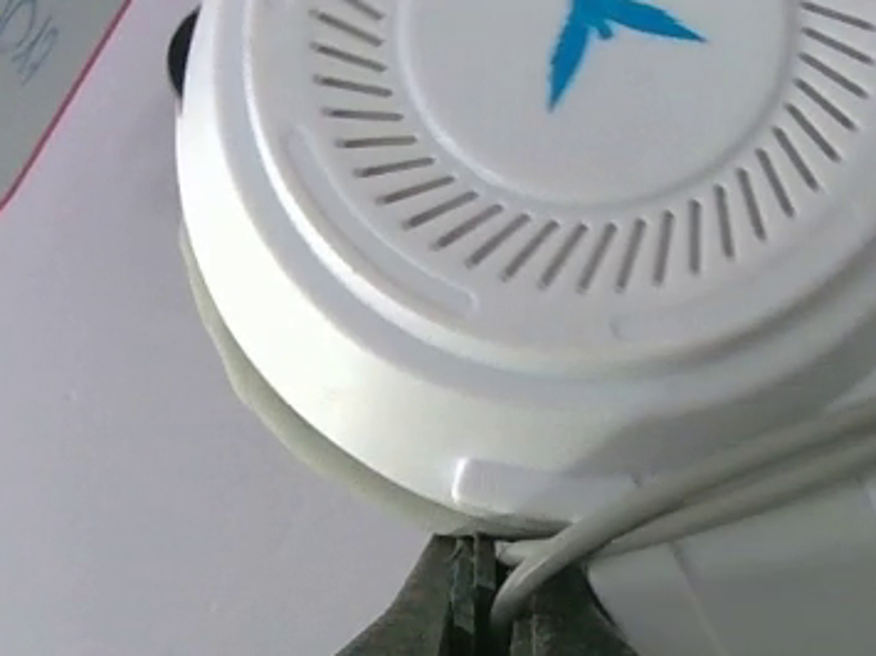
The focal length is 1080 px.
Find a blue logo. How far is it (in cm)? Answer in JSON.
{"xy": [600, 11], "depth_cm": 11.1}
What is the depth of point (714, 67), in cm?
11.0
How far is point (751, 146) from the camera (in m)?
0.108
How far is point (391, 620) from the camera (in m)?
0.106
